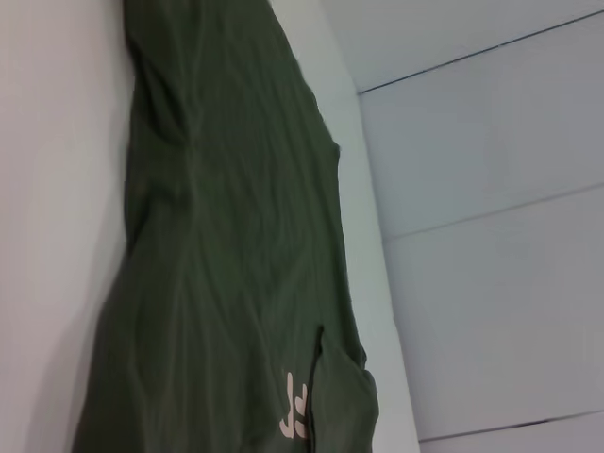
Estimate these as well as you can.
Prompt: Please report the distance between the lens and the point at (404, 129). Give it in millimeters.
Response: Approximately 1241 millimeters.

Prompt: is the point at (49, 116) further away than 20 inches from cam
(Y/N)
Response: N

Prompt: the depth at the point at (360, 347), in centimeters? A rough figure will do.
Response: Its depth is about 63 centimeters.

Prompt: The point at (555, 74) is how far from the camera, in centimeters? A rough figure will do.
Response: It's about 115 centimeters away.

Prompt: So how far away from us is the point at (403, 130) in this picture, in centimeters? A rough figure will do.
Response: Somewhere near 124 centimeters.

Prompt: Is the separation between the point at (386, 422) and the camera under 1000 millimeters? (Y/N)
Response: Y

